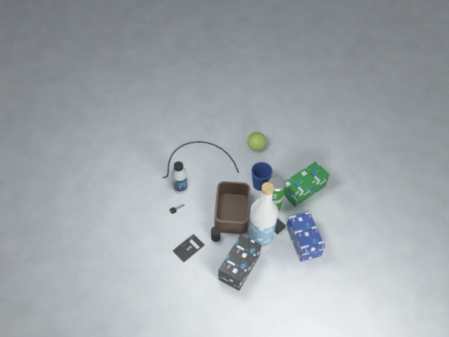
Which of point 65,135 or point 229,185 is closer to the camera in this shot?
point 229,185

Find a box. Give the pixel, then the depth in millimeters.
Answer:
[239,262], 1423 millimeters

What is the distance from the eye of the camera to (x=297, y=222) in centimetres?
150.4

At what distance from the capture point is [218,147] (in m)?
1.748

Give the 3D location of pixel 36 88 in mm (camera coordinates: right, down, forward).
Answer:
(-714, -305, 1909)

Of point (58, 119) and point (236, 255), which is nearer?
point (236, 255)

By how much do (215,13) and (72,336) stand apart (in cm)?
144.0

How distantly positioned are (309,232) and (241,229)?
20.3cm

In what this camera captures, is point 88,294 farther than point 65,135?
No

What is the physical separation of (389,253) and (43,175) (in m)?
1.139

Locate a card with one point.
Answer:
[188, 248]

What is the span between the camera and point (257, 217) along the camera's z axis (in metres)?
1.367

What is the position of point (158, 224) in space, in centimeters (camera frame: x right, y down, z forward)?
(-20.7, 17.4, 157.2)

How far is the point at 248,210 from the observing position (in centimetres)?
152.7

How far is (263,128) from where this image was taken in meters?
1.807

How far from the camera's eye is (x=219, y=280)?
1.464 metres

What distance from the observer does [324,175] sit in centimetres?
160.4

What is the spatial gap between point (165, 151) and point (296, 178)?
463 mm

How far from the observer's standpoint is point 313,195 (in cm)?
164.2
